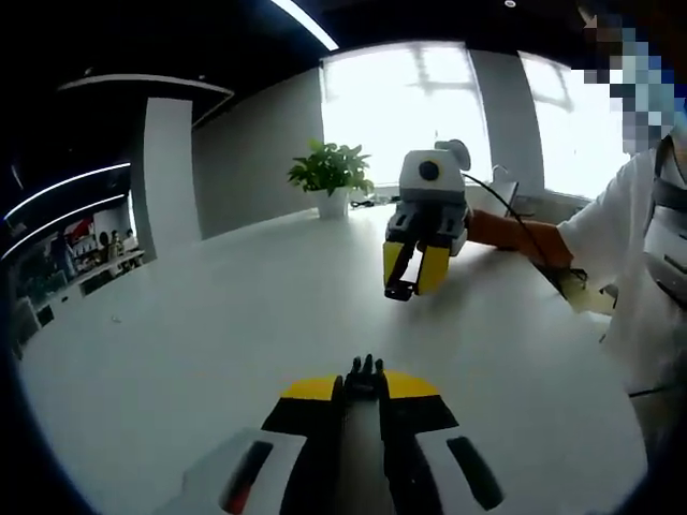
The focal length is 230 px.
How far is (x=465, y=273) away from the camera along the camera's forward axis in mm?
261

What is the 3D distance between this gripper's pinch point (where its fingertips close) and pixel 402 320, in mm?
74

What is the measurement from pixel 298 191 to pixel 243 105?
165.7 cm

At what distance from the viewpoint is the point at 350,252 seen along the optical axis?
0.391m

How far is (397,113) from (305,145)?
1.101m

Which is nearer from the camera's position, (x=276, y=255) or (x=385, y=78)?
(x=276, y=255)

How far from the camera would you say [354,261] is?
1.126 ft

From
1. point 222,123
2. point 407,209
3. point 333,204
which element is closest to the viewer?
point 407,209

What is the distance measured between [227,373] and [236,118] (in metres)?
3.510

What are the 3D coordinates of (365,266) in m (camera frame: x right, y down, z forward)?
(0.017, -0.005, 0.318)

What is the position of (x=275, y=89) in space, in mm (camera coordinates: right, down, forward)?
(-1002, -2317, 2108)

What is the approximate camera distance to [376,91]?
191.2 cm

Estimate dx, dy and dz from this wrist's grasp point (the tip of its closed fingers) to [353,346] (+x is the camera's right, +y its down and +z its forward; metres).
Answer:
(0.003, 0.005, 0.034)

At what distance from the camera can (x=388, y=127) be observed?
2.044 metres

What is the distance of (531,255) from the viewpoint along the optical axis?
295 millimetres

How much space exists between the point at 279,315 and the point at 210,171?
3644mm

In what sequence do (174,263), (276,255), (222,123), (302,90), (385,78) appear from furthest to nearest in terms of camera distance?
(222,123) > (302,90) > (385,78) > (174,263) > (276,255)

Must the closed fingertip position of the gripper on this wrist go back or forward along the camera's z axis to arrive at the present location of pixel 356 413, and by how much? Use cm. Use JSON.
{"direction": "back", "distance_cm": 2.3}

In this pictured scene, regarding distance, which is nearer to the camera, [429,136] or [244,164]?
[429,136]

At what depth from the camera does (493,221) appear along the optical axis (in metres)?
0.300

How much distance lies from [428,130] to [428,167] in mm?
2269

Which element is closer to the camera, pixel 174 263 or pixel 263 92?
pixel 174 263

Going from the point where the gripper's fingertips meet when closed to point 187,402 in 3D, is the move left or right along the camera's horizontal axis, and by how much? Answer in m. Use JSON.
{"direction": "left", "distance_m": 0.106}

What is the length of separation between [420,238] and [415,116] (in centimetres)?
235.0

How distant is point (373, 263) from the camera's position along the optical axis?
12.87 inches

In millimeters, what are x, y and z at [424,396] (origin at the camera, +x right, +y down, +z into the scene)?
(30, 53, 81)

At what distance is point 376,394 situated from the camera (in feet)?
0.355
